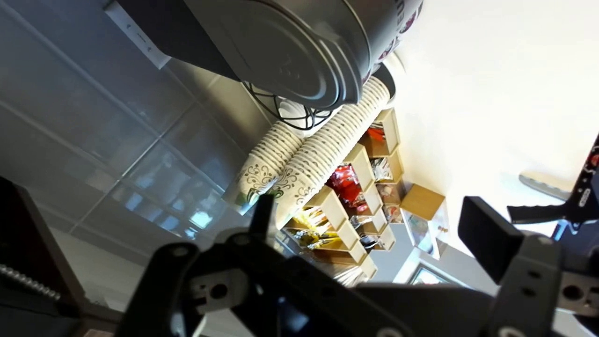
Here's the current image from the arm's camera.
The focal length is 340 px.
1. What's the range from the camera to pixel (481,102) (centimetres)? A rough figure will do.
65
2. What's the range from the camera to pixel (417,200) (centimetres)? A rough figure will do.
113
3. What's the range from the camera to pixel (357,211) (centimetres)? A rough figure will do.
107
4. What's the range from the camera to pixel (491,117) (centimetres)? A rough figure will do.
67
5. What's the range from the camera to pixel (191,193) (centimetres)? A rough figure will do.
79
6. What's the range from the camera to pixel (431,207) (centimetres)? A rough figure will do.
109
